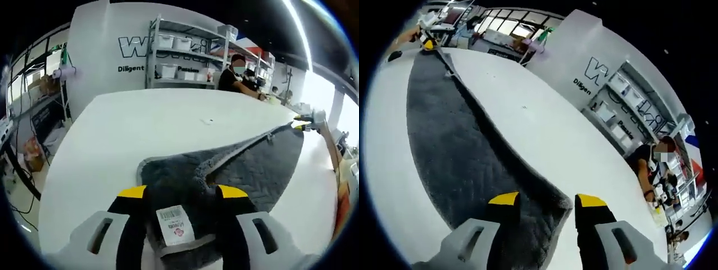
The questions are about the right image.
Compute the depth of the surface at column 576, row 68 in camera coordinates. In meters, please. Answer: 2.145
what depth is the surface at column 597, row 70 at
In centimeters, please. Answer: 198.2
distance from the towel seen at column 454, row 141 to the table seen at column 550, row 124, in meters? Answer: 0.289
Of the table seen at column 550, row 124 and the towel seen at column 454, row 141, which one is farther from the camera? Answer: table
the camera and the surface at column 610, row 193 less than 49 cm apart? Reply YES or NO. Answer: YES.
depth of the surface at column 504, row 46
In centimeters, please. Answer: 167.5
